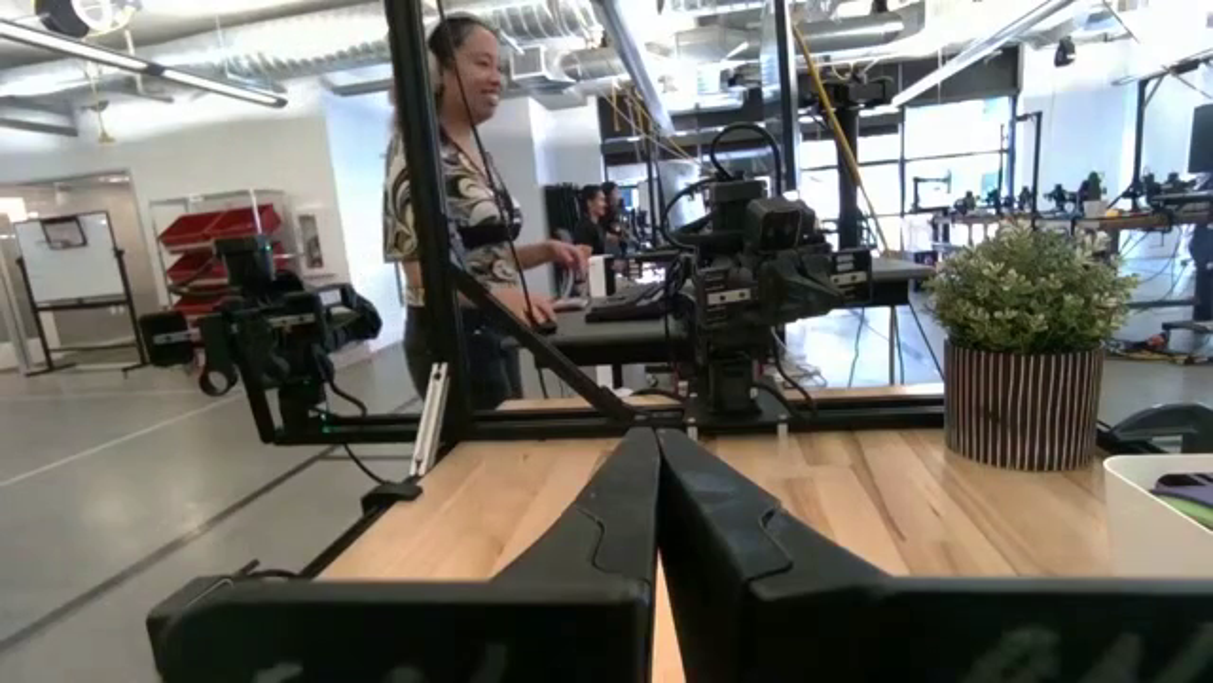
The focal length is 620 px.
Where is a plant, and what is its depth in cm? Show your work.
Pixel: (1026, 296)
Edge pixels: (1024, 353), (1037, 232)
Size in the image = √((1037 - 1024)² + (353 - 232)²) = 122 px
Physical size ≈ 11.8 cm
Depth = focal length × physical size / size in the image = 620 × 11.8 / 122 = 60.0 cm
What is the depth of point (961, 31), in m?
4.675
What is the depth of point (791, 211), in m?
0.595
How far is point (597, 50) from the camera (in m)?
4.848
